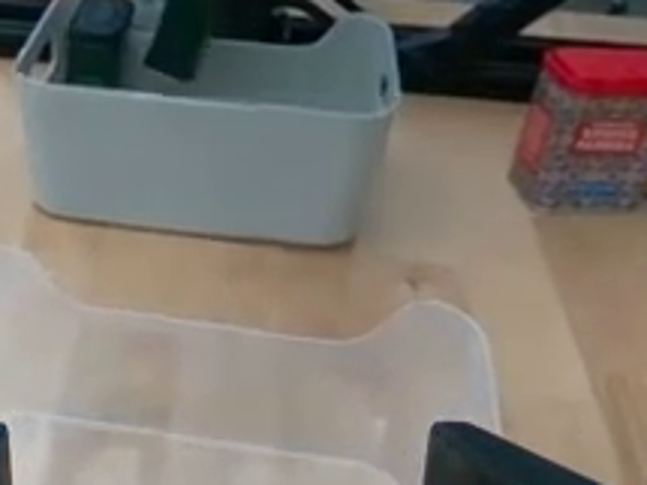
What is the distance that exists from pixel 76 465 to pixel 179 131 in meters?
0.178

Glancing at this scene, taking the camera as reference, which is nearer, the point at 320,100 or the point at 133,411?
the point at 133,411

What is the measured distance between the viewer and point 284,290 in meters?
0.497

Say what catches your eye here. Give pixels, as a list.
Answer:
- clear tray (188, 483)

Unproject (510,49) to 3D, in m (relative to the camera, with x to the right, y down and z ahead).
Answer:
(0.125, -0.133, 0.731)

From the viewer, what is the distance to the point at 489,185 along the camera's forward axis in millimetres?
613

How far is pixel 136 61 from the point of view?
557 millimetres

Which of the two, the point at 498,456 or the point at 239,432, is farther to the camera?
the point at 239,432

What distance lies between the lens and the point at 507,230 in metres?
0.573

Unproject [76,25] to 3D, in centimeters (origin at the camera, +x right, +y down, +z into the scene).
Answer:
(-13.6, -12.0, 53.1)

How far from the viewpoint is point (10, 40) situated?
673mm

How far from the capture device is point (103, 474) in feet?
1.237

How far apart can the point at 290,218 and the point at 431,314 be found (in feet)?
0.524

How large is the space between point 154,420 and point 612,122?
308 millimetres

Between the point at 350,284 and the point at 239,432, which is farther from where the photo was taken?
the point at 350,284

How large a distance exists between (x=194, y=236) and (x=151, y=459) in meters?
0.165

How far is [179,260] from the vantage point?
506mm

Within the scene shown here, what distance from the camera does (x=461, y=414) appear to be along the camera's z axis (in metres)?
0.356
